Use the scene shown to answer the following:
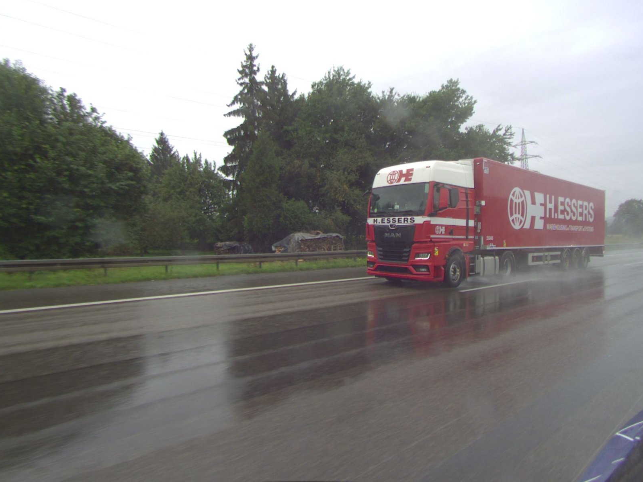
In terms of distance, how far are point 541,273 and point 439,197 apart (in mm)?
6135

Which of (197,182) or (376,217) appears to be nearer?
(376,217)

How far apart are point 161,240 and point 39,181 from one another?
20.3 metres

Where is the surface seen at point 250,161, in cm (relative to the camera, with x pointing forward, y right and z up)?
(3094, -558, 597)

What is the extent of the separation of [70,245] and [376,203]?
40.3ft

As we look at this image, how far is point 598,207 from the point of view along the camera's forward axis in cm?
2065

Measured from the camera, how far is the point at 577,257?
18789 millimetres

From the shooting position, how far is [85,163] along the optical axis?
16279mm

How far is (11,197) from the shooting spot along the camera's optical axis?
14.5m

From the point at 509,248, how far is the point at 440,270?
18.0ft

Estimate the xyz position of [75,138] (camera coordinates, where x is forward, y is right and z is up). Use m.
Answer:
(16.65, -10.51, 4.20)

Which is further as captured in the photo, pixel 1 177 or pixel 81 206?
pixel 81 206

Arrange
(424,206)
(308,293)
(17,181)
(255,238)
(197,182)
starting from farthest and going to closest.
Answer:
(197,182) → (255,238) → (17,181) → (424,206) → (308,293)

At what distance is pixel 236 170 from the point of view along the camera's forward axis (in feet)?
126

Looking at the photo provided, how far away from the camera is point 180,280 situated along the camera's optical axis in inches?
516

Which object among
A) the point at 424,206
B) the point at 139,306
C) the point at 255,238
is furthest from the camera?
the point at 255,238

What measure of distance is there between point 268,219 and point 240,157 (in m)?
8.97

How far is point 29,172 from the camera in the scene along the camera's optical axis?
14914 mm

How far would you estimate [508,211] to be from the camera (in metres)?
14.2

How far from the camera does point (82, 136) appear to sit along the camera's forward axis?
1633 centimetres

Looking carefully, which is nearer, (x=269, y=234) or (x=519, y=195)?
(x=519, y=195)

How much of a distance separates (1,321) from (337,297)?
666 cm

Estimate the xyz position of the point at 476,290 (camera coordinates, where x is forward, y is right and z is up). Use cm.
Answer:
(1116, 427, -131)
